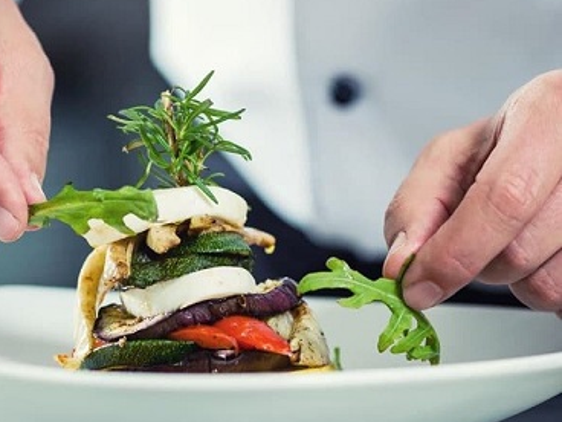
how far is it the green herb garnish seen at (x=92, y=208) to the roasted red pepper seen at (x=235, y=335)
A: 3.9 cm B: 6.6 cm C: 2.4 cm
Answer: B: 6.6 cm
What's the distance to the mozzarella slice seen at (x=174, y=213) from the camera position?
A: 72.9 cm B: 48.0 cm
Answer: A: 72.9 cm
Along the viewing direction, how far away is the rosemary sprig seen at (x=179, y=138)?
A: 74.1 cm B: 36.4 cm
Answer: A: 74.1 cm
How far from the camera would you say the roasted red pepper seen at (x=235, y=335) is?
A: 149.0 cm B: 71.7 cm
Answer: B: 71.7 cm
